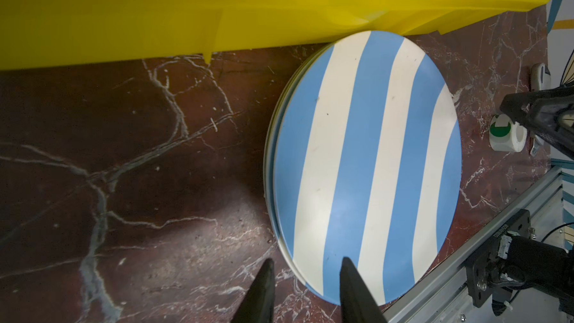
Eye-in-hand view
If the end effector wanted to touch the top plate @ (362, 160), how should it shift along each of its own axes? -> 4.5 centimetres to the right; 0.2 centimetres up; 8.5 centimetres forward
How far is the white tape roll @ (508, 132) from me, looking through this camera? -> 31.1 centimetres
Which direction, left or right, aligns the end effector with the white tape roll @ (508, 132)? -> right
